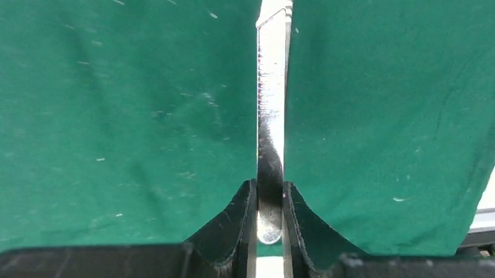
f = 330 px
hand lined up w/ the cloth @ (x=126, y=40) to within 43 millimetres? (Y/N)

N.

How far forward is the cloth, measured from the fingertips along where the gripper points? Give it in mm.

30

